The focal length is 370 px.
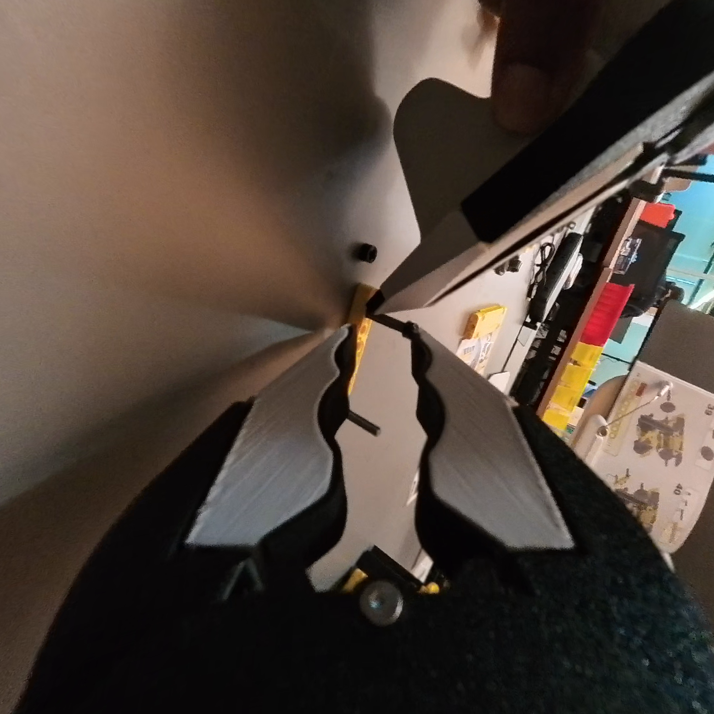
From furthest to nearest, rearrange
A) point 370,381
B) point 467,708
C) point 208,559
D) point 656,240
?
point 656,240
point 370,381
point 208,559
point 467,708

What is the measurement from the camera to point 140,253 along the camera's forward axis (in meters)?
0.091

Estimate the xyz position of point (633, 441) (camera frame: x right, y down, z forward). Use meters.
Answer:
(0.311, 0.095, 0.388)

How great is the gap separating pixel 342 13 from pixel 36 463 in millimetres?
140

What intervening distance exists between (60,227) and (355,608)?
0.287 ft

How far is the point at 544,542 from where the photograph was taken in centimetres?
6.0

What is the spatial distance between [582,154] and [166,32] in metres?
0.088

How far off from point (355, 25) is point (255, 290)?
8.3cm

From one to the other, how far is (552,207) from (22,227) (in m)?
0.115

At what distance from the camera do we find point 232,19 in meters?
0.087

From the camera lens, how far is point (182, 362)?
0.111m

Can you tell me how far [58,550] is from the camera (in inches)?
4.06

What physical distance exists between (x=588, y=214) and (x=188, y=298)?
0.713m

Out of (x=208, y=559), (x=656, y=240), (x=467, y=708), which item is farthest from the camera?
(x=656, y=240)

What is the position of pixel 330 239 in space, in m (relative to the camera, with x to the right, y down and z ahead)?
(-0.009, -0.043, 0.139)

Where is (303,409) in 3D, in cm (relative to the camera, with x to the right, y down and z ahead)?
(-1.3, 1.3, 9.4)

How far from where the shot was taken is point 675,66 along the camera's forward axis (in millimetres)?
63

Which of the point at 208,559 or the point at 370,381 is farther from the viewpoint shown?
the point at 370,381

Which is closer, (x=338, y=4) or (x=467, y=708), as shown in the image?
(x=467, y=708)

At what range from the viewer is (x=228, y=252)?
0.357 feet

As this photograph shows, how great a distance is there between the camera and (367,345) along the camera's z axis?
0.192m

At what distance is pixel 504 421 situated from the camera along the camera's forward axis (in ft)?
0.284

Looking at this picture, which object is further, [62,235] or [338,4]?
[338,4]
